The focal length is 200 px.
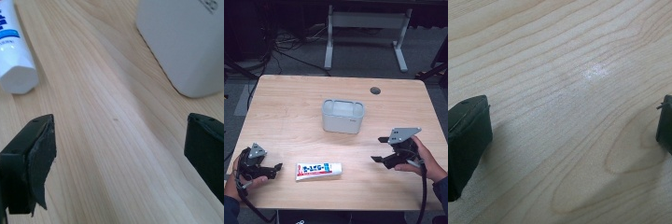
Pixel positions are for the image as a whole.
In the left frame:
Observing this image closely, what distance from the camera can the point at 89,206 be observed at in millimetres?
161

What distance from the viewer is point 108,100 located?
21.2 centimetres

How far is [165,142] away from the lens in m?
0.196

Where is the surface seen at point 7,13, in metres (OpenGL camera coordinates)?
(-0.117, 0.110, -0.221)

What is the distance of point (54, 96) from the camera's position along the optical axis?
0.207 meters

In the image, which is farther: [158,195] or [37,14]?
[37,14]

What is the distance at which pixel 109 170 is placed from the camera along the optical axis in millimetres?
177

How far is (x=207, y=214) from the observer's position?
0.169m

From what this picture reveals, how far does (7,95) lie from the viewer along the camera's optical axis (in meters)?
0.201

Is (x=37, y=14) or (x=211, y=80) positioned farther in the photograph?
(x=37, y=14)

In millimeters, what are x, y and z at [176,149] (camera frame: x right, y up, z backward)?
(61, -35, -194)

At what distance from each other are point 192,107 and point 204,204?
94 millimetres

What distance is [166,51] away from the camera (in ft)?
0.697

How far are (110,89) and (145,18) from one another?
98 mm

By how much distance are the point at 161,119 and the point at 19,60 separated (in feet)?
0.481

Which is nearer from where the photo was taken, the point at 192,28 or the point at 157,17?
the point at 192,28

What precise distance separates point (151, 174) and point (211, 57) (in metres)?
0.109
